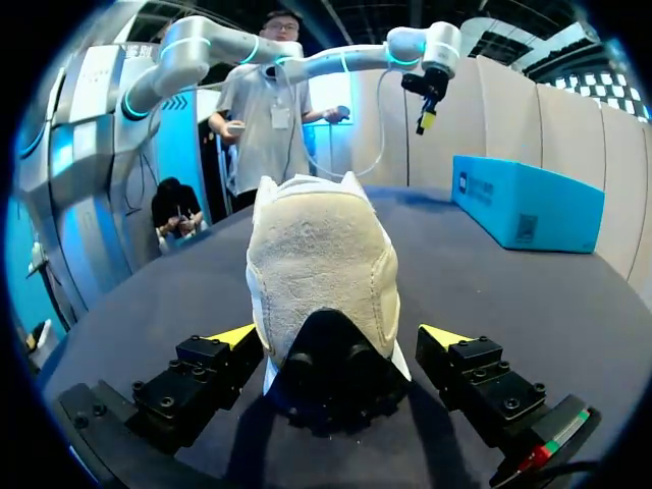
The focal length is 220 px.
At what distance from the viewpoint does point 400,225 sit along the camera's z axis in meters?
0.392

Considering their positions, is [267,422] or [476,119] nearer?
[267,422]

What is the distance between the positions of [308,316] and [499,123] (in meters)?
1.971

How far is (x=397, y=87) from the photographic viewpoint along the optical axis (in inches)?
55.24

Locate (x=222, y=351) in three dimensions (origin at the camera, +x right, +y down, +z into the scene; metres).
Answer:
(-0.048, 0.041, 0.071)

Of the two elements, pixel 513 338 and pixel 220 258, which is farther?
pixel 220 258

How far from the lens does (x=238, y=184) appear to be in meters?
0.830

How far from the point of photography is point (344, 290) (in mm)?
71

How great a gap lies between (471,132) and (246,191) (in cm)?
166.1

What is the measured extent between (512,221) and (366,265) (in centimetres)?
32.5

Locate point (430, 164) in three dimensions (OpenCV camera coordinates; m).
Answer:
(0.753, -0.721, 1.585)

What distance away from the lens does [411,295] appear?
0.663 feet

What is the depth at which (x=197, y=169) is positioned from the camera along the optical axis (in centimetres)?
209.5

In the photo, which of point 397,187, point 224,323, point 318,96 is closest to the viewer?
point 224,323

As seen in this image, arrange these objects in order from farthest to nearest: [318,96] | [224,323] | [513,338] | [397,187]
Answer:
[318,96] > [397,187] > [224,323] > [513,338]

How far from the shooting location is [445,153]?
147.7cm

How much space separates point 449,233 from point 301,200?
13.56 inches

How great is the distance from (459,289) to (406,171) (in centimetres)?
173.4

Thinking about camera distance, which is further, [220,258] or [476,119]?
[476,119]

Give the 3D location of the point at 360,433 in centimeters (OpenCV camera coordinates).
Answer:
(1.1, 10.3, 8.8)

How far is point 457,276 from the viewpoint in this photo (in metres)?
0.224

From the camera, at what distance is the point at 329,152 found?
192.0 cm

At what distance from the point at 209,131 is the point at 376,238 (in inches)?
122.04
